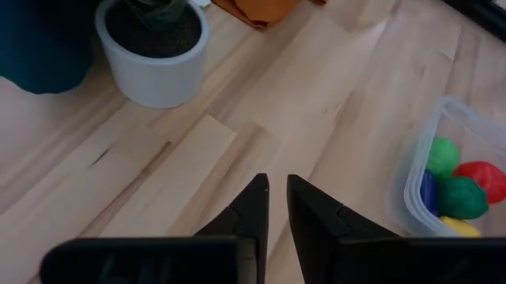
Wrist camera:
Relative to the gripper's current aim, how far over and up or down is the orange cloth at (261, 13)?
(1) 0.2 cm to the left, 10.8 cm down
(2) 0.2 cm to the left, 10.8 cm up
2
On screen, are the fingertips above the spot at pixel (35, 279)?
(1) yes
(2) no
1
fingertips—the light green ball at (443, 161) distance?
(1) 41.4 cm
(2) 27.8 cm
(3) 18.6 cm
2
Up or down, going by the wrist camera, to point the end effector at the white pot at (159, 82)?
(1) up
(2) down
1
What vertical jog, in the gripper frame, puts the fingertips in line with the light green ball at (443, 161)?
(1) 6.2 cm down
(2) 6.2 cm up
1
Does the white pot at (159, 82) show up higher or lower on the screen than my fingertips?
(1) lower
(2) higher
2
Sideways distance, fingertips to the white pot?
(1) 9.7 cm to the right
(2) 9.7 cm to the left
2
